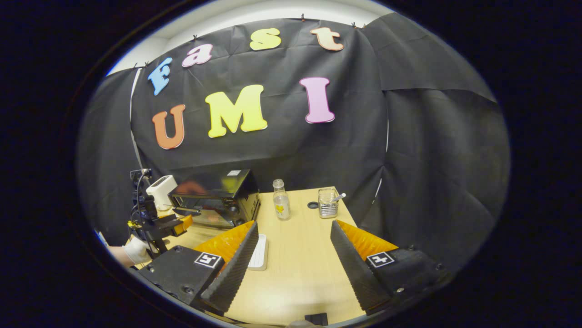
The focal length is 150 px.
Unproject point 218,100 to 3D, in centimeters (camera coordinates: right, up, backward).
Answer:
(-42.1, 44.3, -68.8)

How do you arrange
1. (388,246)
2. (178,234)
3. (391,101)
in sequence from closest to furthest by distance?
(388,246) < (178,234) < (391,101)

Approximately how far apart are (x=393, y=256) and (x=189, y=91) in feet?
3.517

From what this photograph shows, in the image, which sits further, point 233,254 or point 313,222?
point 313,222

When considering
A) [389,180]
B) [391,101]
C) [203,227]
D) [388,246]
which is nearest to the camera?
[388,246]

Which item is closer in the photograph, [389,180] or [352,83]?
[352,83]

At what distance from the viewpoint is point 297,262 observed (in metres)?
0.350

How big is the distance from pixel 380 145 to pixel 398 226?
59.3cm

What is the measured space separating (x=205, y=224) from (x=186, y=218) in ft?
0.673

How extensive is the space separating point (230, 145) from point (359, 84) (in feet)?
2.837

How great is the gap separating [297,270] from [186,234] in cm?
49.6

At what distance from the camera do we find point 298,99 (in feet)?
2.319

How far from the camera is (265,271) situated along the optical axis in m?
0.319

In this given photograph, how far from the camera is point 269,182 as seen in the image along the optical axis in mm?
860

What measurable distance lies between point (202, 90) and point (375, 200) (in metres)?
1.423

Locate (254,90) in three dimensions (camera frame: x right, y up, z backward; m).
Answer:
(-0.204, 0.484, -0.690)

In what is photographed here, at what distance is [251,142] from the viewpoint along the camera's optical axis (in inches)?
30.81

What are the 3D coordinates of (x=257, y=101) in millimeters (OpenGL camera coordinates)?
(-186, 409, -712)

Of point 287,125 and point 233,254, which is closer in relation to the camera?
point 233,254

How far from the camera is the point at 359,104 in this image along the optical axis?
0.708 m

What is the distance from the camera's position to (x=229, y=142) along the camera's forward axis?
2.548 ft

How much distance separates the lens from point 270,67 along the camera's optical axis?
64.1cm

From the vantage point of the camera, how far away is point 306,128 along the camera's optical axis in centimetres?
76.0
